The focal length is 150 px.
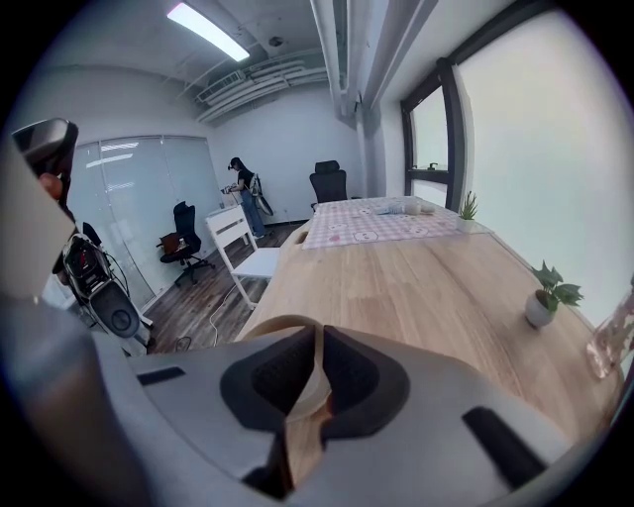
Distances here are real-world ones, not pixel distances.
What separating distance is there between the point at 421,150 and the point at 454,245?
1.605 m

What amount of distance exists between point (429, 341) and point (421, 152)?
191.9cm

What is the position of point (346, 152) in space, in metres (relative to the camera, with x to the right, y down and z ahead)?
(0.448, -1.836, 2.420)

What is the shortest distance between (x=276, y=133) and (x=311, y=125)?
0.691 metres

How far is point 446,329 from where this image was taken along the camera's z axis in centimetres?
16.4

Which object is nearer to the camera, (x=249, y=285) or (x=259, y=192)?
(x=249, y=285)

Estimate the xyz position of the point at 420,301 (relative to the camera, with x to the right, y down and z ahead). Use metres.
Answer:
(0.168, 0.083, 0.220)

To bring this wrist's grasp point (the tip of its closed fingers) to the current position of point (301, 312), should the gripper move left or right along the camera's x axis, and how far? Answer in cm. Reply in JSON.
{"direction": "left", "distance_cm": 2.8}

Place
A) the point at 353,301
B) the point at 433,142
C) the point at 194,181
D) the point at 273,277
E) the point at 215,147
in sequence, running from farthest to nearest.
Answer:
the point at 215,147 → the point at 194,181 → the point at 433,142 → the point at 273,277 → the point at 353,301

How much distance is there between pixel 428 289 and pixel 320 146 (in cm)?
300.2

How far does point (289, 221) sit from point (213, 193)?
5.990 feet

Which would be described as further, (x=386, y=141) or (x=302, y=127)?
(x=302, y=127)

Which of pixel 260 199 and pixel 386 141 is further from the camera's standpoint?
pixel 260 199

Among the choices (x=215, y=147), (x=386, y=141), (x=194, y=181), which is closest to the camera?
(x=386, y=141)

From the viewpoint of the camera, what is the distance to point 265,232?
309.0 centimetres

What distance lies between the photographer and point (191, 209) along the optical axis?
1.754 metres

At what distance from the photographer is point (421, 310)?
0.205 metres

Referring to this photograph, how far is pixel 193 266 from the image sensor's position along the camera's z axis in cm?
188.3

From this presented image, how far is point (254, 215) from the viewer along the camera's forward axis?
2707mm

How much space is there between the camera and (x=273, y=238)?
282.9 centimetres

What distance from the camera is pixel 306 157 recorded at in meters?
2.559

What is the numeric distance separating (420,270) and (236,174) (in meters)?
3.753

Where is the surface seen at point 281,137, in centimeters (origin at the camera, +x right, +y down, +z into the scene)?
(-76.9, -223.0, 239.5)

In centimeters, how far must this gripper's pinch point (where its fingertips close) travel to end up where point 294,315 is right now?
8.1

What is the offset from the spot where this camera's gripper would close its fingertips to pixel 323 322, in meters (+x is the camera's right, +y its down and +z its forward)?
(0.010, 0.057, 0.116)

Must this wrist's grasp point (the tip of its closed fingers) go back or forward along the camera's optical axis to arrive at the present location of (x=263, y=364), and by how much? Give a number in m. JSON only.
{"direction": "back", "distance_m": 0.049}

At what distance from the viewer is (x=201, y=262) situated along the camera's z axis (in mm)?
2061
